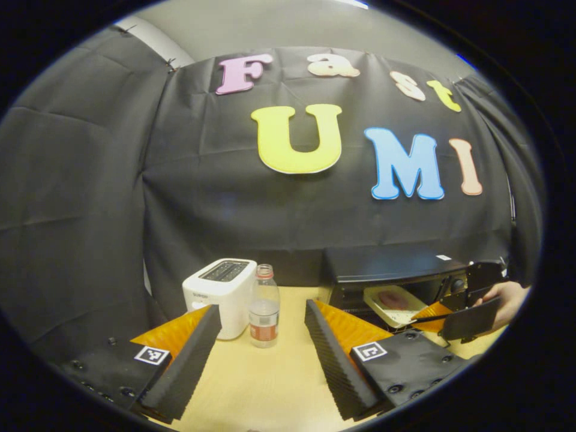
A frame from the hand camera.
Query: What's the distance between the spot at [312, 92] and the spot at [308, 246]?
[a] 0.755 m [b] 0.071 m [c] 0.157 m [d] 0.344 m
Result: a
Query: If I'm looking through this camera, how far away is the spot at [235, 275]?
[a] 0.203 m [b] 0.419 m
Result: b
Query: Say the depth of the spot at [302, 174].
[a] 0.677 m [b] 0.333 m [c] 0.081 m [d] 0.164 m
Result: a
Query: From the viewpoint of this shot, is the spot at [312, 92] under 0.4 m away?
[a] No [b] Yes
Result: a
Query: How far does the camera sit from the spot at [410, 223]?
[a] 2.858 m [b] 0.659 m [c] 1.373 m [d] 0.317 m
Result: b
